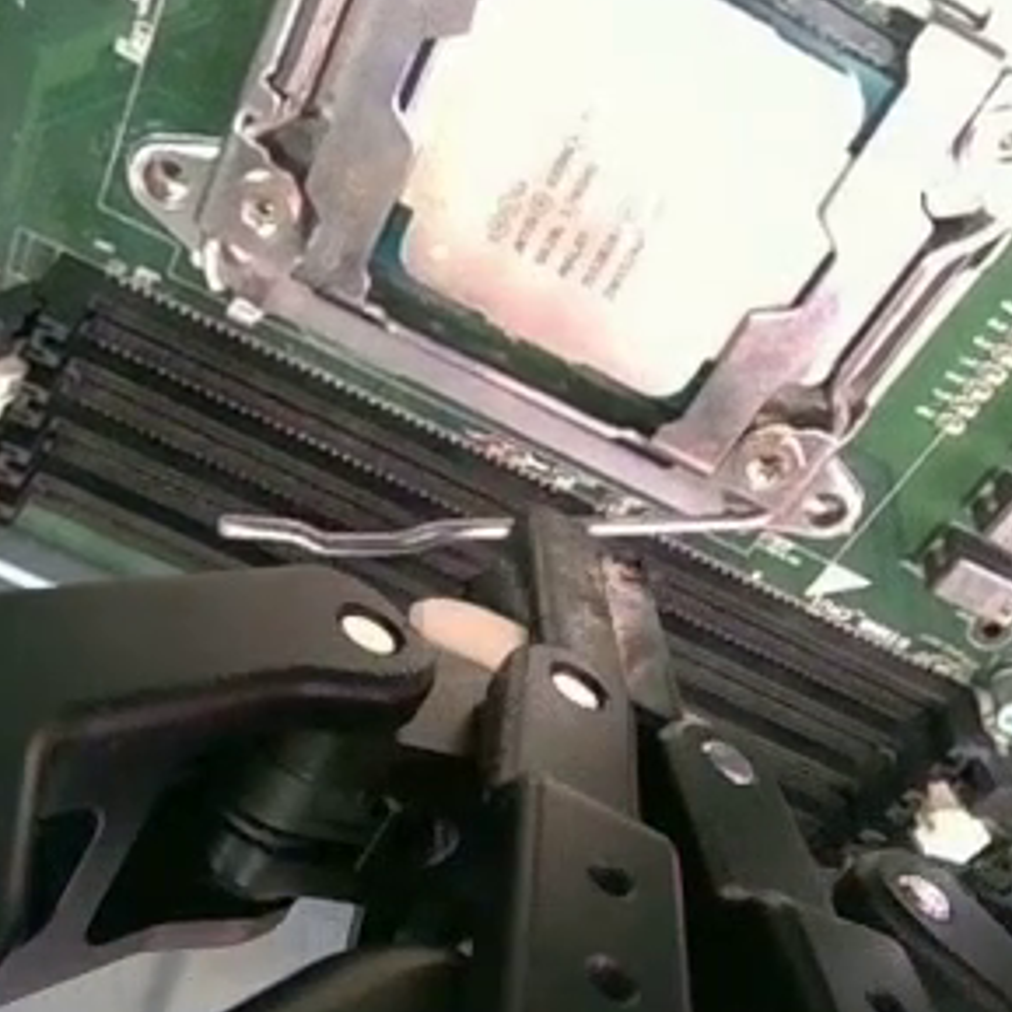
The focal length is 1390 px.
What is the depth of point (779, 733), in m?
0.212
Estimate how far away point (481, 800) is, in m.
0.104
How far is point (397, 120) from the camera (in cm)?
15.5
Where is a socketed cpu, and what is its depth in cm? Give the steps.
Pixel: (646, 155)
Edges: (418, 75), (814, 277)
Apparent span = √((814 − 418)² + (277 − 75)²) = 445 px
Physical span ≈ 5.0 cm
Depth = focal length × physical span / apparent span = 1390 × 5.0 / 445 = 15.6 cm
